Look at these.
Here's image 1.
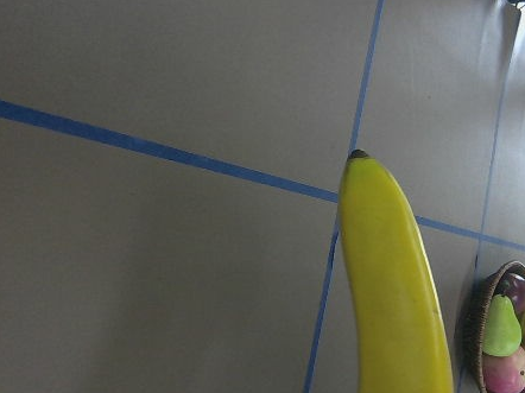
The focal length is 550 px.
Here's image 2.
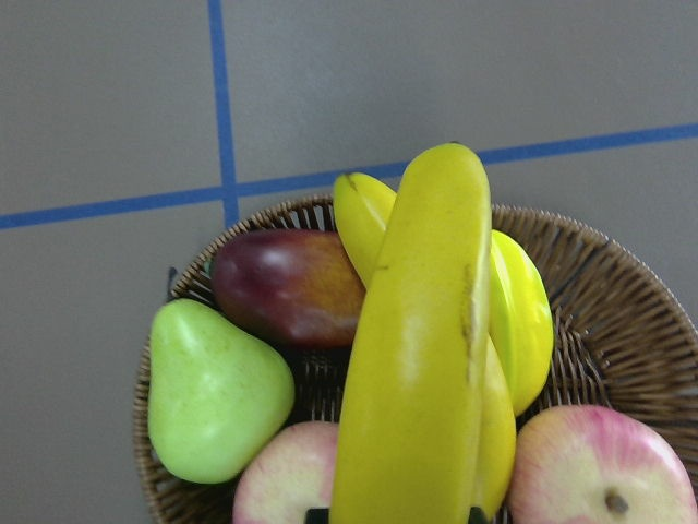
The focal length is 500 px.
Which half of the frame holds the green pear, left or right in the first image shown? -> right
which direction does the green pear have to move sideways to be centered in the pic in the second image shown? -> right
